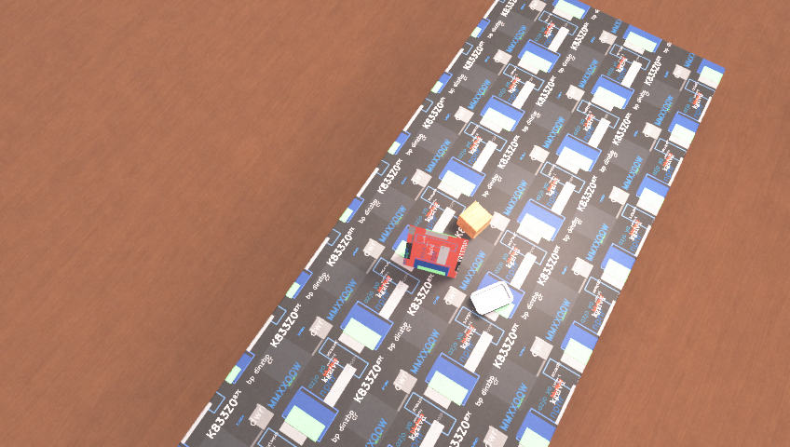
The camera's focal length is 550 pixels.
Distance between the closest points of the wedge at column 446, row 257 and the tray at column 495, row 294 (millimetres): 42
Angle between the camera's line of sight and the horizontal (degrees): 68
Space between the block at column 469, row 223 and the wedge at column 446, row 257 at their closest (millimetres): 59
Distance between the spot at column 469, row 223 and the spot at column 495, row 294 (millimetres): 137
